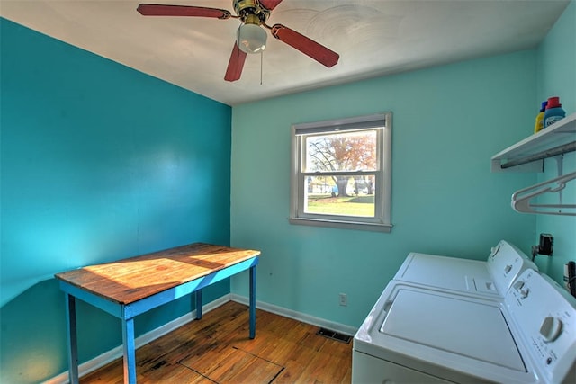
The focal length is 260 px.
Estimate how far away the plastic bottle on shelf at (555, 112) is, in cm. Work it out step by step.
Edge pixels: (552, 96), (552, 124)
Physical size ≈ 12.9 cm
Size in the image = 124 - 96 = 28 px
Distance from the camera = focal length × physical size / size in the image = 260 × 12.9 / 28 = 119.8 cm
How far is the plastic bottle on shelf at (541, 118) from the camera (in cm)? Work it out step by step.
Edge pixels: (542, 101), (537, 132)
Physical size ≈ 15.8 cm
Size in the image = √((542 - 537)² + (132 - 101)²) = 31 px
Distance from the camera = focal length × physical size / size in the image = 260 × 15.8 / 31 = 132.5 cm
